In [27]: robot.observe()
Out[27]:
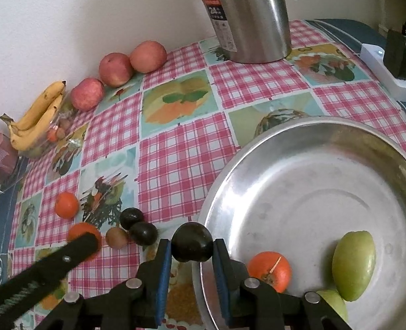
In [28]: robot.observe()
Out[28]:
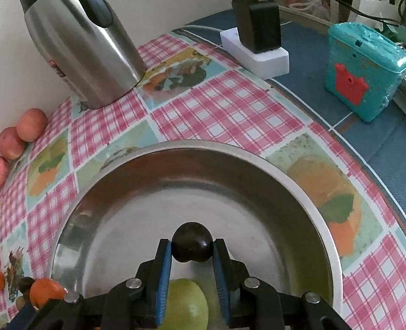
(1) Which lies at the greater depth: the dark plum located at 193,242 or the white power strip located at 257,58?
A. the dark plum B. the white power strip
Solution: B.
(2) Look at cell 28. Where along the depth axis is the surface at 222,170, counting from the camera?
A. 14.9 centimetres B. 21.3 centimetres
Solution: A.
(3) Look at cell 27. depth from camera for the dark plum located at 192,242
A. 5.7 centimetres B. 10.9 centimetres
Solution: B.
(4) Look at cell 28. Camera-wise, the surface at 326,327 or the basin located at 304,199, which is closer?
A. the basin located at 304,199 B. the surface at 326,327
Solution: B.
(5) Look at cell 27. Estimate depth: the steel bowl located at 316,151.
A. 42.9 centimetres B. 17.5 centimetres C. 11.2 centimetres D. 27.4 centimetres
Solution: B.
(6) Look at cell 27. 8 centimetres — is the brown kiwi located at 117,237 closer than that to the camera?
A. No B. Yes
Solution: A.
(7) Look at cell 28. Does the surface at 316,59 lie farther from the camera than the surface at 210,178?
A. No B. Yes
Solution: B.
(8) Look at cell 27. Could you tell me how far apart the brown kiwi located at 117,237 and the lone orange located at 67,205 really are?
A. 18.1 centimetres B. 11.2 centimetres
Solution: B.
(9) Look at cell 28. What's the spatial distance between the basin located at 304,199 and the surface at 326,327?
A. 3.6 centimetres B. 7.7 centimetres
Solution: B.
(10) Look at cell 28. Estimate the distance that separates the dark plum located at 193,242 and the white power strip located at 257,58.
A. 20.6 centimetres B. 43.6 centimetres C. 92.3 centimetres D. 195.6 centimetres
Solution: A.
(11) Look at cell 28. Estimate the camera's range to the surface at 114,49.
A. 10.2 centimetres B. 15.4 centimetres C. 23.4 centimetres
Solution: C.
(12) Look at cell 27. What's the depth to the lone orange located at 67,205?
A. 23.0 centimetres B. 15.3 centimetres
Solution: A.
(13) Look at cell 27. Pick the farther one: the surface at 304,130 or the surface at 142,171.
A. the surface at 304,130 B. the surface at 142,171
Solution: B.
